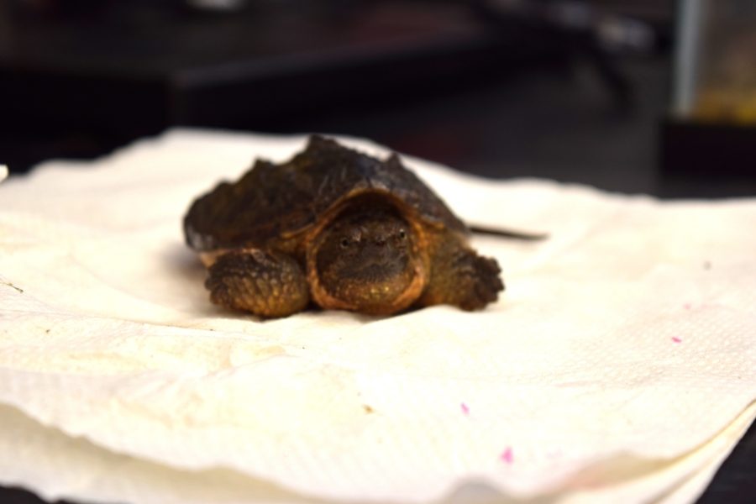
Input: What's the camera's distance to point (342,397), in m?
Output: Point (342,397) is at a depth of 0.251 meters.
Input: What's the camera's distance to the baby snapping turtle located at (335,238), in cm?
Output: The camera is separated from the baby snapping turtle located at (335,238) by 28.9 centimeters.
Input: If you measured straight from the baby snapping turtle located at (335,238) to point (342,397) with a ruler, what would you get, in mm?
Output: Taking depth into account, the baby snapping turtle located at (335,238) and point (342,397) are 45 millimeters apart.
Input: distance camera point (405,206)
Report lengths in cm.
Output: The estimated depth of point (405,206) from the camera is 29.4 centimeters.
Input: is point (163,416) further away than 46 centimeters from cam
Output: No.
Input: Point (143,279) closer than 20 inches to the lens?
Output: Yes.
